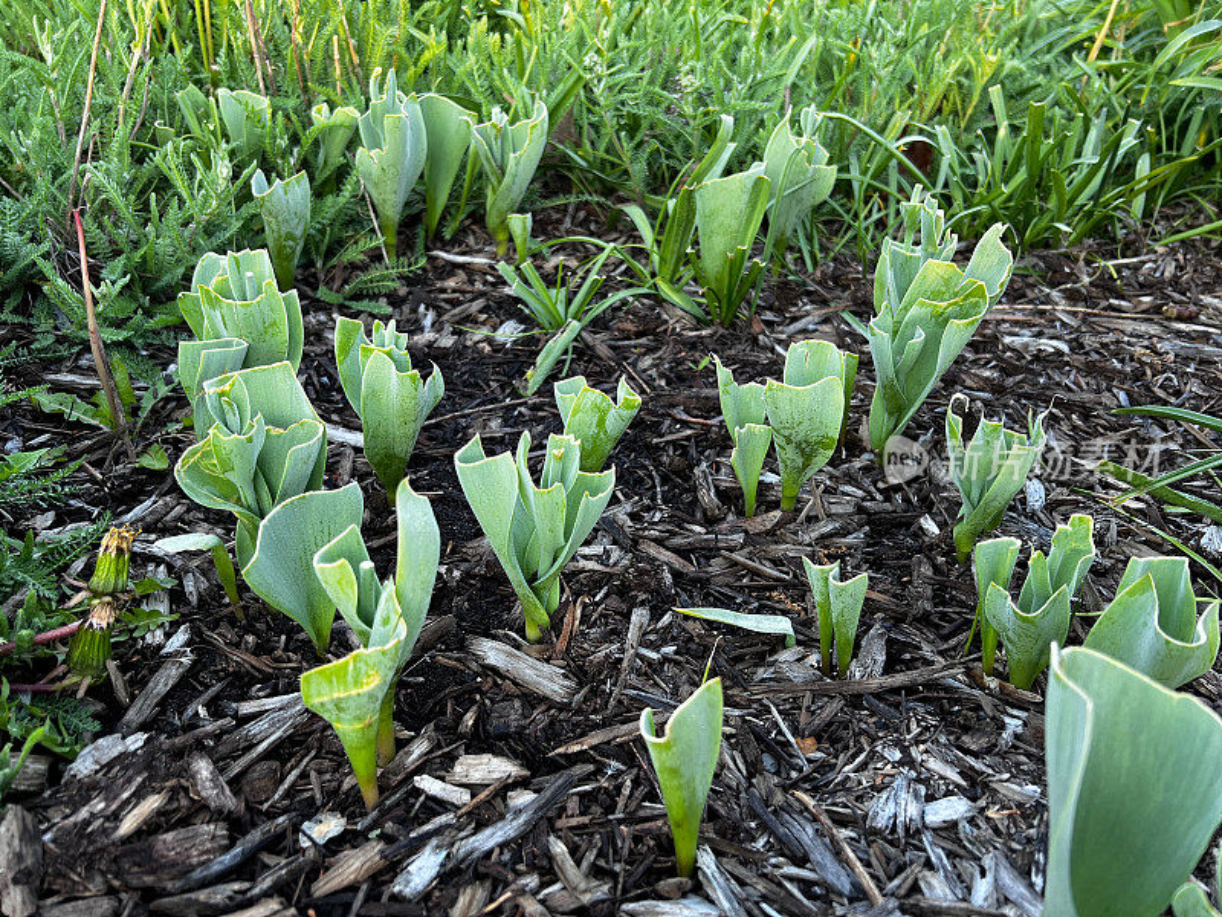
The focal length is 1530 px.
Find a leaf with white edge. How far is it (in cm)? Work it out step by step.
Pixel: (686, 764)
Edges: (678, 873), (701, 685)
Span in the image = √((701 − 678)² + (873 − 685)²) = 189 px
Actual span ≈ 6.7 cm
Depth = focal length × actual span / span in the image = 1530 × 6.7 / 189 = 54.2 cm
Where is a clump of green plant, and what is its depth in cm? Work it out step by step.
Pixel: (378, 631)
Edges: (365, 803), (402, 482)
Span in the image = √((402 − 365)² + (803 − 482)²) = 323 px
Actual span ≈ 11.8 cm
Depth = focal length × actual span / span in the image = 1530 × 11.8 / 323 = 55.9 cm
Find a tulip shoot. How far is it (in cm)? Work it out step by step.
Pixel: (926, 312)
Edges: (877, 453), (944, 214)
Span in the image = √((944 − 877)² + (453 − 214)²) = 248 px
Actual span ≈ 12.5 cm
Depth = focal length × actual span / span in the image = 1530 × 12.5 / 248 = 77.1 cm
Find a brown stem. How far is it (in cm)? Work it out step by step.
Pixel: (95, 340)
Edges: (104, 0), (132, 459)
Span in the image = √((132 − 104)² + (459 − 0)²) = 460 px
Actual span ≈ 23.0 cm
Depth = focal length × actual span / span in the image = 1530 × 23.0 / 460 = 76.5 cm
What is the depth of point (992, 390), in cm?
91.0
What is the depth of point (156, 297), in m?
0.904
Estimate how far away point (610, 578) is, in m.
0.744
